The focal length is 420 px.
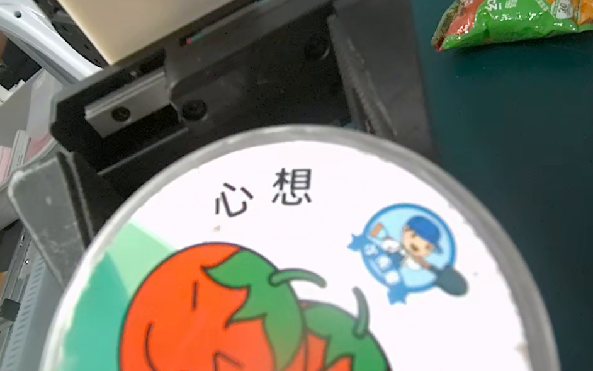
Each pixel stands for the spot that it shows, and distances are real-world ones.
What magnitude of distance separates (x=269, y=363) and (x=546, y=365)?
3.7 centimetres

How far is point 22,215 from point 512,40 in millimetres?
472

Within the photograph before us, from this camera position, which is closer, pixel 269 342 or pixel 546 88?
pixel 269 342

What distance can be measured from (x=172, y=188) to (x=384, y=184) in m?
0.04

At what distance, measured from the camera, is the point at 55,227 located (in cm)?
10.2

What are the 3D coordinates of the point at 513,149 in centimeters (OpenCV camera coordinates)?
(19.3, -2.9, 39.3)

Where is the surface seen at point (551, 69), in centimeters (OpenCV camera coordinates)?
(24.1, -10.2, 42.4)

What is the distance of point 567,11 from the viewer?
16.23 inches

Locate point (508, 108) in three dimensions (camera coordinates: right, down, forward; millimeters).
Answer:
(202, -68, 421)

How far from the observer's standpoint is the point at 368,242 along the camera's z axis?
67 millimetres

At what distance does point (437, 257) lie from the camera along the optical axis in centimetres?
6.5

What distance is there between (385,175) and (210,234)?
31 mm

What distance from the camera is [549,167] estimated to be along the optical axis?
36.9cm

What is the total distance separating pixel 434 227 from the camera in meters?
0.07

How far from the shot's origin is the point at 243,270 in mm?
66

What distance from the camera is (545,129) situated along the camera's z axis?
39.1 centimetres

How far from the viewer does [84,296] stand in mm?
65

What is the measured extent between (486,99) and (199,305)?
43.8cm

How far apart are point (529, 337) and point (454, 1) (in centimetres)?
56.4

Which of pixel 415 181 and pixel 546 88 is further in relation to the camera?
pixel 546 88
